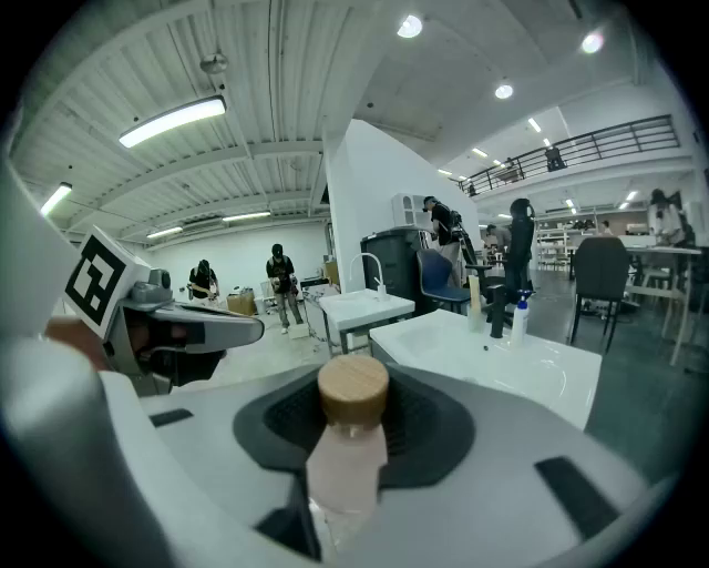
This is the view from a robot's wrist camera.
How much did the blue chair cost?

Can't tell from the photo.

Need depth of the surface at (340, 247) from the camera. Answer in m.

1.73

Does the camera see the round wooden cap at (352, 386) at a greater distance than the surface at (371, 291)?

No

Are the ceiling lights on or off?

The ceiling lights are on.

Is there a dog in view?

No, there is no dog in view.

